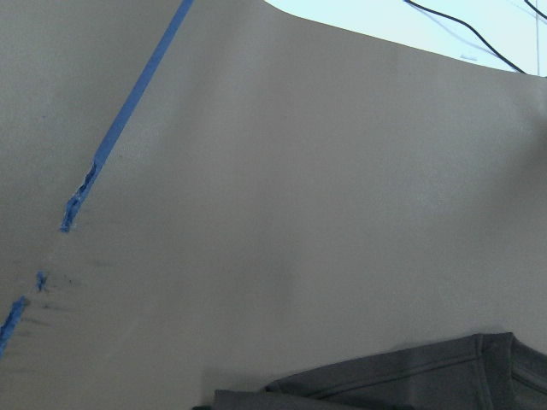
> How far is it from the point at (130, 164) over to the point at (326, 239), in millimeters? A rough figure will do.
It comes to 156 mm.
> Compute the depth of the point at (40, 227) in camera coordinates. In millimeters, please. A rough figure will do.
It's roughly 271 mm from the lens.
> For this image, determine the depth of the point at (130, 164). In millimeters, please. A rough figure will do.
297 mm, roughly.
